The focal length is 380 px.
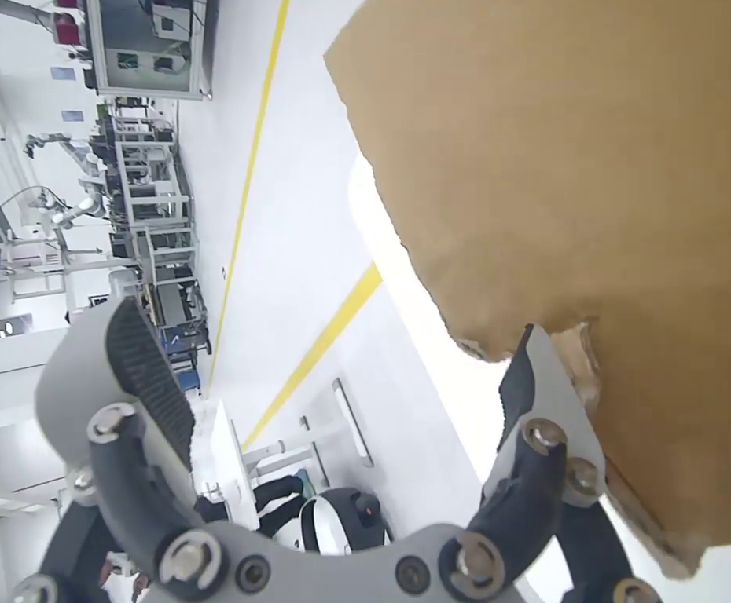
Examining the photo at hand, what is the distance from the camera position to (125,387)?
83 mm

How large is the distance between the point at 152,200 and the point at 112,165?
2.630 ft

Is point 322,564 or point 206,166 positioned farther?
point 206,166

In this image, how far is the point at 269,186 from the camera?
2.377 m

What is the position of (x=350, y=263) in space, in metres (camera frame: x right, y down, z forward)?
(-0.071, -0.177, 1.758)

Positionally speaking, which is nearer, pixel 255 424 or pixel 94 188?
pixel 255 424

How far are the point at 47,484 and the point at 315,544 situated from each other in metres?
7.237

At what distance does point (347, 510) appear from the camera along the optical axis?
1.777 metres

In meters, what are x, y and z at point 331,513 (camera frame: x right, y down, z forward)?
(-0.163, 1.024, 1.768)

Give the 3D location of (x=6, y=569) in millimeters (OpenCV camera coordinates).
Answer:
(-6401, 4809, 5646)

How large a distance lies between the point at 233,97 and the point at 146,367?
3093 mm

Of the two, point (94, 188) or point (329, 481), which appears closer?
point (329, 481)

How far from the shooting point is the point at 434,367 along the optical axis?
1.564ft

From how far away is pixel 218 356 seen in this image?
4583 millimetres

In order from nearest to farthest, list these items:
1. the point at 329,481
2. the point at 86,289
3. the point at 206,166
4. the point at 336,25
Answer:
the point at 336,25
the point at 329,481
the point at 206,166
the point at 86,289

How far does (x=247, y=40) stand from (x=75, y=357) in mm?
2813

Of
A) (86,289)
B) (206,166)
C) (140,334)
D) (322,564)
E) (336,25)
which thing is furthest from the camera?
(86,289)

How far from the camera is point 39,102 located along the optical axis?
16.175 ft

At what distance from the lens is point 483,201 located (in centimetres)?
13.5

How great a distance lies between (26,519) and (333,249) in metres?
8.671

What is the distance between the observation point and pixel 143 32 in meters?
2.653

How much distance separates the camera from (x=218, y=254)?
3.763 m

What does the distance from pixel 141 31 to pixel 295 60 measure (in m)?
1.759
